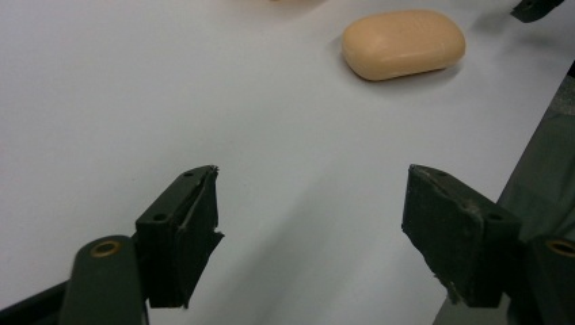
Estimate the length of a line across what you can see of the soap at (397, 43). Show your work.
Physical size ≈ 9.5 cm
Edges: (342, 54), (462, 31)
Size in the image = sqrt((462 - 342)^2 + (54 - 31)^2) = 122 px
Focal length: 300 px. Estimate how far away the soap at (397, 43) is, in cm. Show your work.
Distance = focal length * physical size / size in the image = 300 * 9.5 / 122 = 23.4 cm
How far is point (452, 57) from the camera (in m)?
0.220
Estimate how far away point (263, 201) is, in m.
0.162
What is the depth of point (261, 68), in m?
0.222
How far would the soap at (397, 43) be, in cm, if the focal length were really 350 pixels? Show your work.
Distance = focal length * physical size / size in the image = 350 * 9.5 / 122 = 27.3 cm
